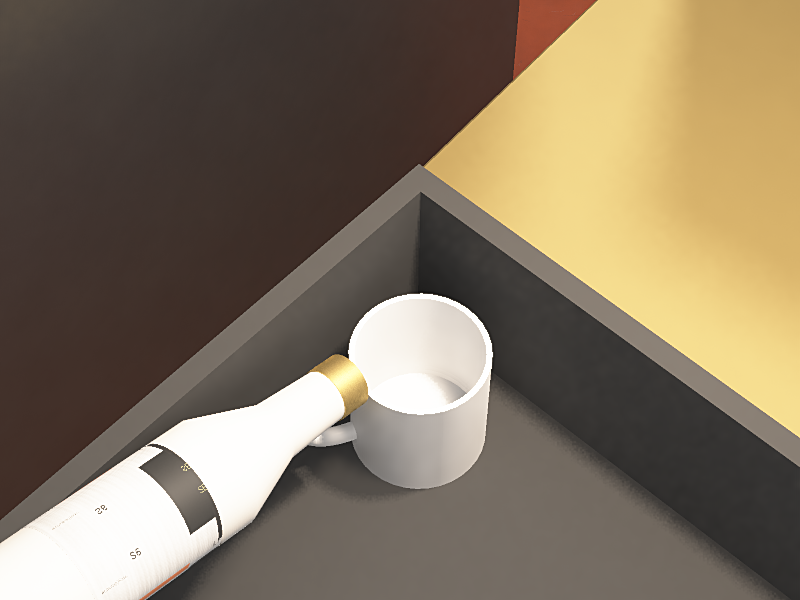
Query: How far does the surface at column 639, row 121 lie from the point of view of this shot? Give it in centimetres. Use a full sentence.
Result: The camera sees the surface at column 639, row 121 at a depth of 117.6 centimeters.
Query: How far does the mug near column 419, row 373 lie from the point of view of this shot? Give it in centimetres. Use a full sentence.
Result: The camera sees the mug near column 419, row 373 at a depth of 106.0 centimeters.
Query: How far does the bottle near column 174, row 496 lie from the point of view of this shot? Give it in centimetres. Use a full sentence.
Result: The camera sees the bottle near column 174, row 496 at a depth of 86.4 centimeters.
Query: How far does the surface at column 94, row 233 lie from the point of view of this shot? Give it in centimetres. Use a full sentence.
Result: The camera sees the surface at column 94, row 233 at a depth of 121.4 centimeters.
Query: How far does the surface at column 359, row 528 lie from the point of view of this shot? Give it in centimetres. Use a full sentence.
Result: The camera sees the surface at column 359, row 528 at a depth of 100.8 centimeters.
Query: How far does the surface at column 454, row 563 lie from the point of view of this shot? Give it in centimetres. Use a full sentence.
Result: The camera sees the surface at column 454, row 563 at a depth of 99.6 centimeters.
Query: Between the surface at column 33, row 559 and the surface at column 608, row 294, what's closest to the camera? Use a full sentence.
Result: Between the surface at column 33, row 559 and the surface at column 608, row 294, the lens is nearest to the surface at column 33, row 559.
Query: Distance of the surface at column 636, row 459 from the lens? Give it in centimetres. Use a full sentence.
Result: In this image, the depth of the surface at column 636, row 459 is roughly 100.9 centimeters.
